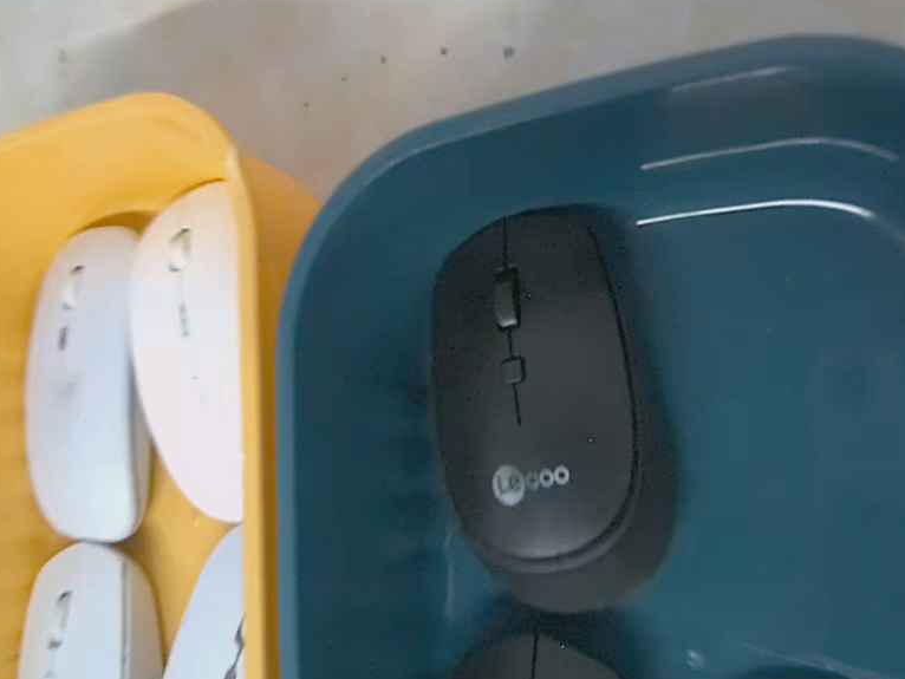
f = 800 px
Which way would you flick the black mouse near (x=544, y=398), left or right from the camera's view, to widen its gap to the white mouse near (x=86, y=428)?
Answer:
right
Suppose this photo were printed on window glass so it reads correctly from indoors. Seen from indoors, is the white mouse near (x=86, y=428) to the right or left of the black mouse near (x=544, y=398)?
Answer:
left
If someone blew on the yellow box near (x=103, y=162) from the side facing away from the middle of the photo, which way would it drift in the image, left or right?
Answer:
right
